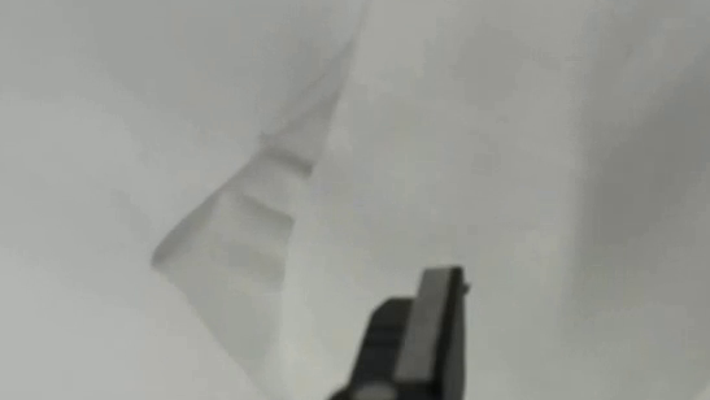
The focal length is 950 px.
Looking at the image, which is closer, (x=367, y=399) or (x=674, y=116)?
(x=367, y=399)

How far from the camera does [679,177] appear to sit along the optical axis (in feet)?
0.73

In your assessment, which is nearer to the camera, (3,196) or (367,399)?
(367,399)

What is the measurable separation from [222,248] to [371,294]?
3.9 centimetres

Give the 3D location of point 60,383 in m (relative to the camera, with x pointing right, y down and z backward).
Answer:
(-0.107, 0.069, -0.384)

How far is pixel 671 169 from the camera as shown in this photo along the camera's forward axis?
22.3cm

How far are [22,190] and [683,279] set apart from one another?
9.21 inches

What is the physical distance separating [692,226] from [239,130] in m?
0.15

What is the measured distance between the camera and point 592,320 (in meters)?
0.24

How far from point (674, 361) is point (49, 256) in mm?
226

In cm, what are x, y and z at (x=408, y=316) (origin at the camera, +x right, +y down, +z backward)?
(0.8, 1.8, -15.0)

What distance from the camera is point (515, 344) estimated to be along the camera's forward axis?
0.25 m

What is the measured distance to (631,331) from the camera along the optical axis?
0.24 m

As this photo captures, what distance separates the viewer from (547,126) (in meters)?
0.23

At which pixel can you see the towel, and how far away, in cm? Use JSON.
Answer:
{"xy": [697, 88], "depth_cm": 21.5}

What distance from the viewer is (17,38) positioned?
33.8 centimetres

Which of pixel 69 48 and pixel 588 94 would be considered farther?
pixel 69 48

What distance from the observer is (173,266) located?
0.844ft
